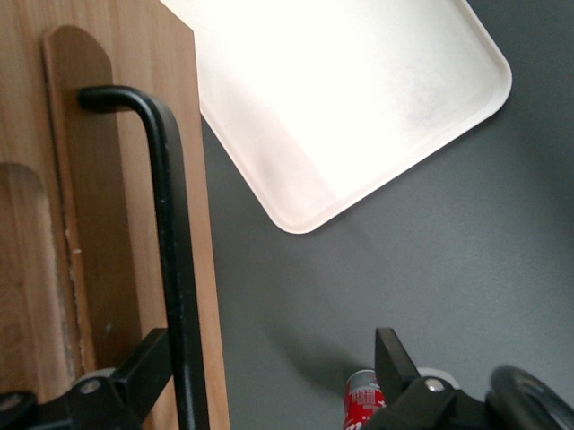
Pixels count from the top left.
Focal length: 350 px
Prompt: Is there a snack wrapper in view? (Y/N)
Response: N

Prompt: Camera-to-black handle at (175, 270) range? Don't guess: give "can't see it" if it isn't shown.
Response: 12.1cm

